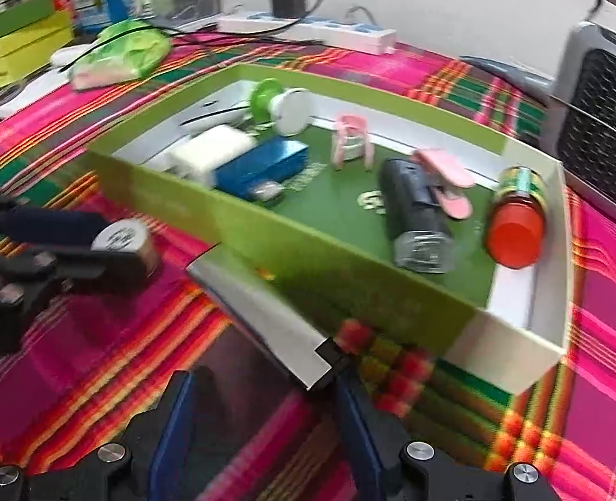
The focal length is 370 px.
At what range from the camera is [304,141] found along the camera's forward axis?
23.4 centimetres

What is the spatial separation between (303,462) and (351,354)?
0.145ft

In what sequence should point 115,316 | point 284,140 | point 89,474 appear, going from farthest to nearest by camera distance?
1. point 284,140
2. point 115,316
3. point 89,474

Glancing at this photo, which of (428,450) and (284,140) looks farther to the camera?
(284,140)

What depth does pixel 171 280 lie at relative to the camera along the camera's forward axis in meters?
0.154

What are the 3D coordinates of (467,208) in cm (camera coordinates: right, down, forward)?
(8.6, -2.4, 18.4)

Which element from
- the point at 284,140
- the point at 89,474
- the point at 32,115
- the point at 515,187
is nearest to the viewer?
the point at 89,474

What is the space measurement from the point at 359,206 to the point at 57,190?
191 millimetres

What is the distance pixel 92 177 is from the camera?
0.209m

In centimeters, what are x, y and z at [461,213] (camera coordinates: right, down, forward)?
(8.1, -2.1, 18.3)

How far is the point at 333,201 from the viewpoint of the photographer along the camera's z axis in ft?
0.631

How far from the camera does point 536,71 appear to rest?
1.550ft

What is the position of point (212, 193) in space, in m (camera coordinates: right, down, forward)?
(-0.037, -0.023, 0.140)

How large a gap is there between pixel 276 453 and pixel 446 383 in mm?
68

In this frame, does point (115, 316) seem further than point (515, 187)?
No

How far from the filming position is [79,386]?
0.377ft

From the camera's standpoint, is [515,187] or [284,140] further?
[284,140]

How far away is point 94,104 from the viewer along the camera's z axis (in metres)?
0.303

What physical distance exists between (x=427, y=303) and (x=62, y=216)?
162 millimetres

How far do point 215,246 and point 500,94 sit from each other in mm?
382

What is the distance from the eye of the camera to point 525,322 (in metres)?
0.145

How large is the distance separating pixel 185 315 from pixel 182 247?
0.128ft

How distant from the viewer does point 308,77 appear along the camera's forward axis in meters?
0.241
